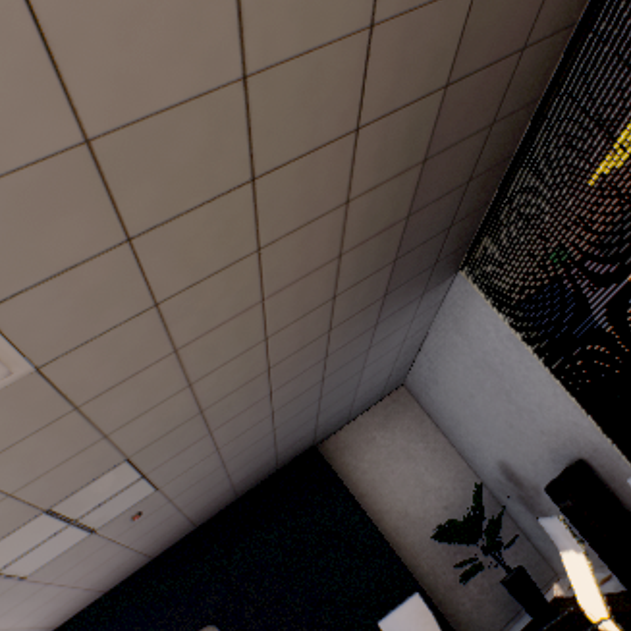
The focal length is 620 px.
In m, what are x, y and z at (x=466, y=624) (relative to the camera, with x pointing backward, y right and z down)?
(-6.60, 1.70, 3.47)

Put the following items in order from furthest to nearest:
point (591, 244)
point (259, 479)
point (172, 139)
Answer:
point (259, 479), point (591, 244), point (172, 139)

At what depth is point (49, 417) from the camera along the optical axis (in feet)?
9.84

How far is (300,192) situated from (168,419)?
182 cm

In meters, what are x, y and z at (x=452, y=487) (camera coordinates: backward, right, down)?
(-7.27, 1.70, 2.10)

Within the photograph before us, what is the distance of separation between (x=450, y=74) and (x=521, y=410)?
12.2ft

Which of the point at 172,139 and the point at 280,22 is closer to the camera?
the point at 280,22

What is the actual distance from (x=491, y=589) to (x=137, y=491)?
434 cm

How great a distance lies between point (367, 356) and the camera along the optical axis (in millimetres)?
5597

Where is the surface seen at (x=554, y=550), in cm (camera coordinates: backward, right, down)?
(-655, 273, 269)

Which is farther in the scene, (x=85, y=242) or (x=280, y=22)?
(x=85, y=242)

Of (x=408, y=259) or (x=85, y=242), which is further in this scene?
(x=408, y=259)

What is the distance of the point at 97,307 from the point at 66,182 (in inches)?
27.3

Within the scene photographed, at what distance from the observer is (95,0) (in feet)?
5.13

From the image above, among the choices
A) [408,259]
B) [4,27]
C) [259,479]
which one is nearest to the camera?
[4,27]

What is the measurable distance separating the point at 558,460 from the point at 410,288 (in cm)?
227

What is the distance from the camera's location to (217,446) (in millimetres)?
4936

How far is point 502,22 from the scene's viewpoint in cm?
259

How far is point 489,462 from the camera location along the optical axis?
268 inches

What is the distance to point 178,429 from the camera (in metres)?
4.12

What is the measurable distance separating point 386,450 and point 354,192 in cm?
504

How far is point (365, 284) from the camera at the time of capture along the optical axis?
4.11m

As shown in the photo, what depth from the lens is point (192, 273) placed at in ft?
8.98
